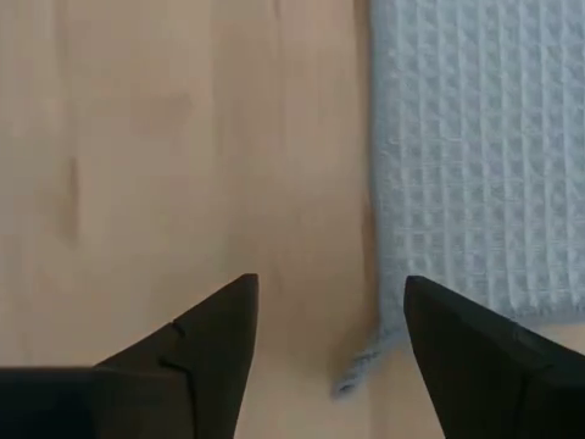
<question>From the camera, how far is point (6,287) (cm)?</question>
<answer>The camera is 13.2 cm from point (6,287).</answer>
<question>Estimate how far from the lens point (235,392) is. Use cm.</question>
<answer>It's about 8.3 cm away.</answer>
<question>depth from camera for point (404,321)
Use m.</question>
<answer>It's 0.128 m away.</answer>
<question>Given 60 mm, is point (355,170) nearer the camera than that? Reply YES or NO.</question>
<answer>NO</answer>
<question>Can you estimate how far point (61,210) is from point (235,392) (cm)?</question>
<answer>9.0 cm or so.</answer>
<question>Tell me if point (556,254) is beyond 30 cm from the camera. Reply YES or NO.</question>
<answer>NO</answer>
